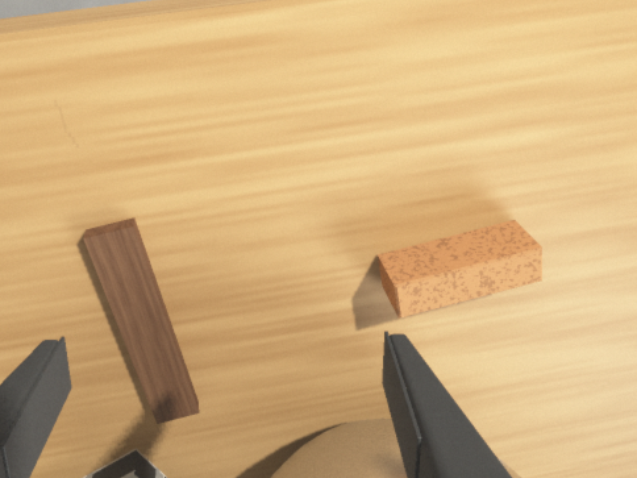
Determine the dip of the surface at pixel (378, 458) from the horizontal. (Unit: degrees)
Around 75°
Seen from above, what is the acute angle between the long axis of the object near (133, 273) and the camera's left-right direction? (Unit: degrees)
Around 80°
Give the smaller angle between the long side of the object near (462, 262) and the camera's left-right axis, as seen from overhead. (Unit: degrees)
Around 10°
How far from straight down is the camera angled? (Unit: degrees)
Around 33°
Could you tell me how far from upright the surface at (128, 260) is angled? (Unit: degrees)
Around 90°
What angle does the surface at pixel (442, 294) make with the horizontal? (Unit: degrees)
Around 0°
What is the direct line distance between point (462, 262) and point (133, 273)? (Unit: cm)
Around 11.2 cm
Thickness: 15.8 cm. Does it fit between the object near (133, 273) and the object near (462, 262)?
No
